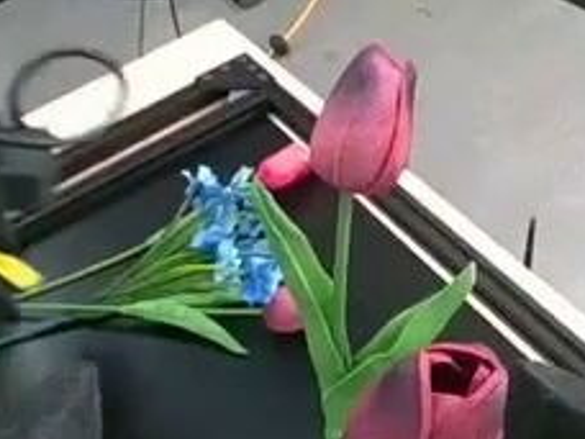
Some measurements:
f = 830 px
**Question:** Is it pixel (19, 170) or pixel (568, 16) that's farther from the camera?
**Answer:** pixel (568, 16)

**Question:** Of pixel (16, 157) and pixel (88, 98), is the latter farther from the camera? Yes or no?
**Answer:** yes

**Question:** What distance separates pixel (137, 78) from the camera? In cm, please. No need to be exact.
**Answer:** 88

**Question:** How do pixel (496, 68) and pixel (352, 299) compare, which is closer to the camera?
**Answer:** pixel (352, 299)

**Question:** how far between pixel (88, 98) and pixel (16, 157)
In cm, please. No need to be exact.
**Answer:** 40

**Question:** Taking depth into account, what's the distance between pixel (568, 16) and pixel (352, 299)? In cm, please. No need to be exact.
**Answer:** 191

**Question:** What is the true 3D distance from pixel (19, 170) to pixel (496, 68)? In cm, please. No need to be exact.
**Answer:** 189

